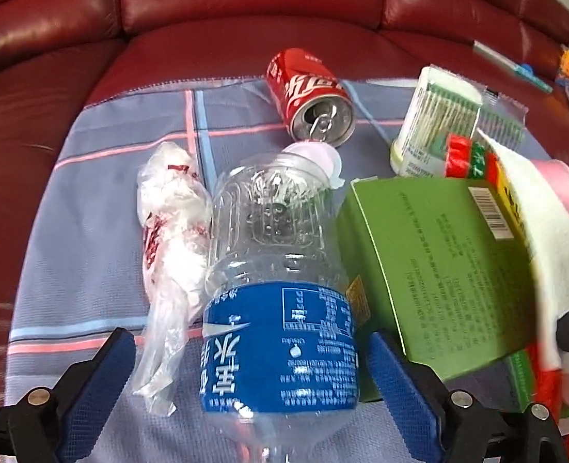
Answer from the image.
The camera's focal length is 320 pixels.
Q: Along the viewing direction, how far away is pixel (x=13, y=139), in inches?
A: Depth: 11.2 inches.
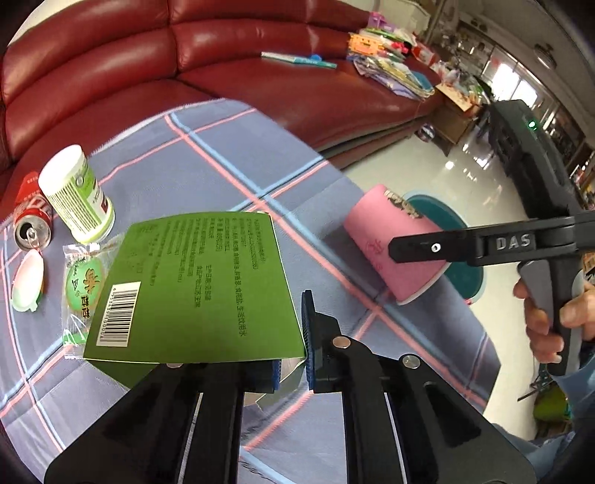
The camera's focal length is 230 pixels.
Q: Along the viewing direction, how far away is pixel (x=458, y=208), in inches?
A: Depth: 46.1 inches.
